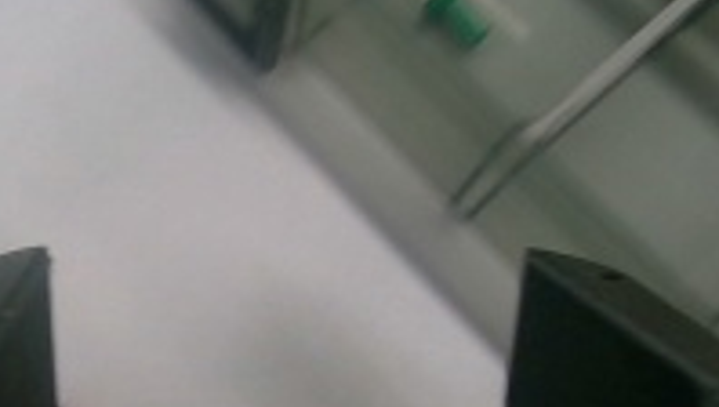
- How much is the distance from the spot at (557, 299) to the spot at (114, 310), in cm?
= 8.7
- Looking at this photo, what's the depth of the green pin, in cm? If something is missing from the image, reply 'can't see it'.
= 17.0
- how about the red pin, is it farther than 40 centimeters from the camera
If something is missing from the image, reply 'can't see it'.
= can't see it
